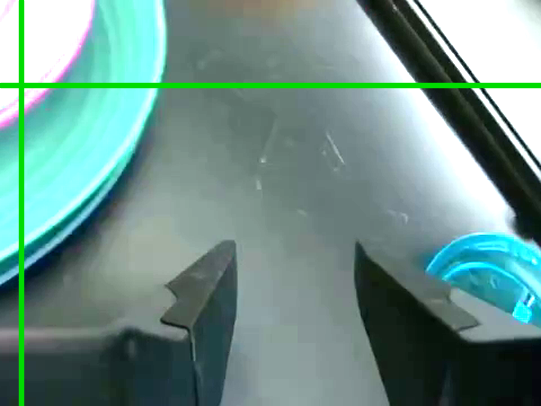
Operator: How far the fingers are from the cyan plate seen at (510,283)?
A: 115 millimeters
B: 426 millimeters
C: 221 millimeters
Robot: C: 221 millimeters
